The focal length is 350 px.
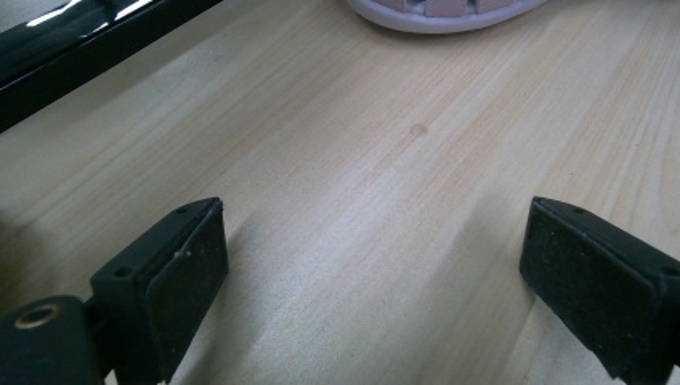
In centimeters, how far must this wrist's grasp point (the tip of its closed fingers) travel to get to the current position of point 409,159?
2.3

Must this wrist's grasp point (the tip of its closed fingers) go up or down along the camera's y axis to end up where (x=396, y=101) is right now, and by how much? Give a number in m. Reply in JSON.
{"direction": "up", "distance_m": 0.041}

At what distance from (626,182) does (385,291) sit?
8.9cm

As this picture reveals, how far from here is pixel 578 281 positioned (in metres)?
0.069

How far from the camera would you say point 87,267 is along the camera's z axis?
10.0 cm

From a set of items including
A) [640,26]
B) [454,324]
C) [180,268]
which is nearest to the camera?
[180,268]

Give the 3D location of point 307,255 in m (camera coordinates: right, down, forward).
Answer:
(-0.010, 0.018, 0.102)

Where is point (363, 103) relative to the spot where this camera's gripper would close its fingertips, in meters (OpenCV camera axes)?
(-0.001, -0.040, 0.015)

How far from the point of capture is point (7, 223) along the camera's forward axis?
106 mm

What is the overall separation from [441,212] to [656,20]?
0.142 m

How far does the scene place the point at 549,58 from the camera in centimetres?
14.0

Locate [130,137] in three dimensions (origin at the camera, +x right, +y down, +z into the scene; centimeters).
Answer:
(-7.3, -1.9, 12.1)

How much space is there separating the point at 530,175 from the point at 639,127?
49 millimetres

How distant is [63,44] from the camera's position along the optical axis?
126 mm

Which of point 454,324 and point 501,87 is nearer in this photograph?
point 454,324

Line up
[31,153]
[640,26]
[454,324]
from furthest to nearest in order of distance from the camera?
[640,26]
[31,153]
[454,324]

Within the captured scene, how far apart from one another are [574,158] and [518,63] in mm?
46

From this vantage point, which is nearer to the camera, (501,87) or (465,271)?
(465,271)

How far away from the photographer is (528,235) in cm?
8.4

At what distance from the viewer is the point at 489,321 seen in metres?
0.093

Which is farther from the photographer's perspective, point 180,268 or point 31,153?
point 31,153

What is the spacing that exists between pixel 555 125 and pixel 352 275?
0.092 metres

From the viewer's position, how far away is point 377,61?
5.46 inches

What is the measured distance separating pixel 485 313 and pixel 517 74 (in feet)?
0.310

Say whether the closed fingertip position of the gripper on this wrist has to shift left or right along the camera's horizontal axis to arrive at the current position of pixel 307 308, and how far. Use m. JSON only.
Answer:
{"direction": "left", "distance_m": 0.019}

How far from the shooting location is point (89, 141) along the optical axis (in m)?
0.120

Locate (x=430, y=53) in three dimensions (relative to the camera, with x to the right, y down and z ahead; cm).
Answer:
(3.7, -5.7, 14.1)
